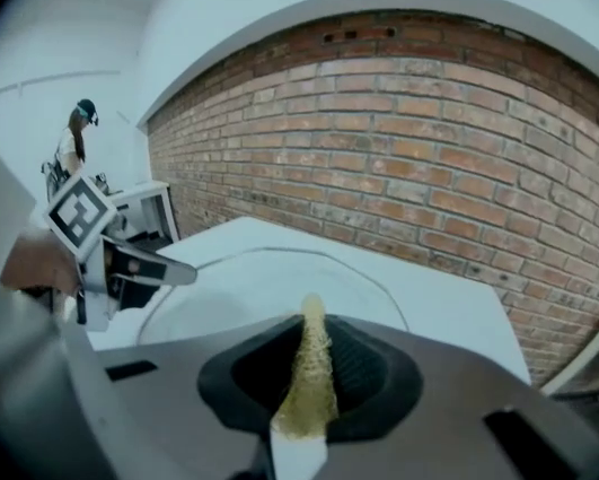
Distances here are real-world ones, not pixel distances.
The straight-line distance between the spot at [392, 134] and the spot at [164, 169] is 181.4 cm.
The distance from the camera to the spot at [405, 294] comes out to 29.1 cm.
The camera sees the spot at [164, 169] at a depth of 130.6 cm.
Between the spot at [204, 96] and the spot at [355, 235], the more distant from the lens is the spot at [204, 96].
